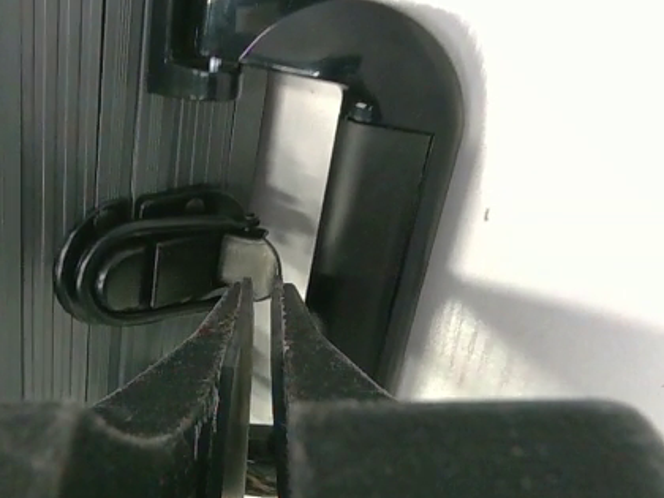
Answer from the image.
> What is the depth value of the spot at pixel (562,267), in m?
0.138 m
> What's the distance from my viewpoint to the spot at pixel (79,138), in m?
0.145 m
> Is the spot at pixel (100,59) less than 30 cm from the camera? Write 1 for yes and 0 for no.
1
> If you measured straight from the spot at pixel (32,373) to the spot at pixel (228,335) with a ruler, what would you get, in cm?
8.6 cm
